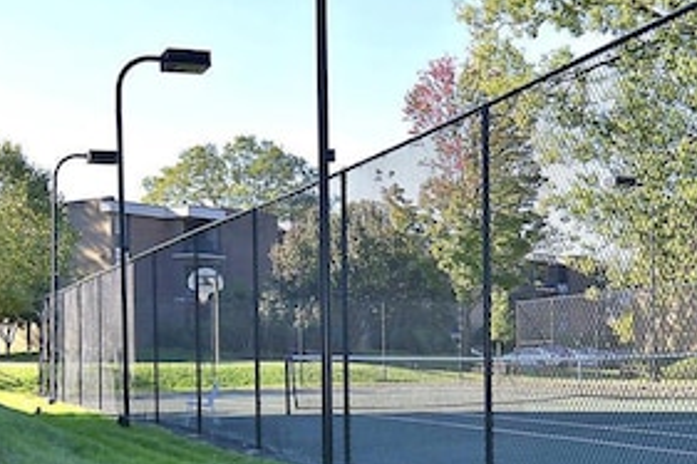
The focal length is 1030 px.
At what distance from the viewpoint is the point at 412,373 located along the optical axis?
1069 centimetres

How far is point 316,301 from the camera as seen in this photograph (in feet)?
36.3

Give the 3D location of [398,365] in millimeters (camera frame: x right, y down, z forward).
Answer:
(508, 1368, 10405)

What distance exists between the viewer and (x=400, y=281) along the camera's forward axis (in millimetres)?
9738

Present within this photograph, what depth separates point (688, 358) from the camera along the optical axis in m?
6.15

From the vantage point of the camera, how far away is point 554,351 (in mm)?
7417

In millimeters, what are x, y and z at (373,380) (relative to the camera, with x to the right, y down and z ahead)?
(268, 1595, 10912)

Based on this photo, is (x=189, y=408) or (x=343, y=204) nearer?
(x=343, y=204)

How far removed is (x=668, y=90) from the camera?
1153 cm

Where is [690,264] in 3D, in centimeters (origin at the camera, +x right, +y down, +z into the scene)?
(210, 20, 629)

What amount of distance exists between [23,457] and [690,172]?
641cm

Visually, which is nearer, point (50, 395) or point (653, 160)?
point (653, 160)

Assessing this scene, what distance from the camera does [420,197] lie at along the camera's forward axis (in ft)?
32.3

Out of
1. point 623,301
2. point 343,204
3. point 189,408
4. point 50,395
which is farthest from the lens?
point 50,395

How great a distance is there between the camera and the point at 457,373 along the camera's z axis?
9919 millimetres

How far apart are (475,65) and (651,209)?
18.6 meters

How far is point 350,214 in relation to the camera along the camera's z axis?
9793 mm

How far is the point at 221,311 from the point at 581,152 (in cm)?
546

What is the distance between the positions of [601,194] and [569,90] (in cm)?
171

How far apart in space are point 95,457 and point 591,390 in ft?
15.1

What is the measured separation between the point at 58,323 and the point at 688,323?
712 inches

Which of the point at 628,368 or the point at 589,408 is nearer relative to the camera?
the point at 628,368

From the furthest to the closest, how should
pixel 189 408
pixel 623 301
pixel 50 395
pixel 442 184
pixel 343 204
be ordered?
pixel 50 395
pixel 189 408
pixel 442 184
pixel 343 204
pixel 623 301
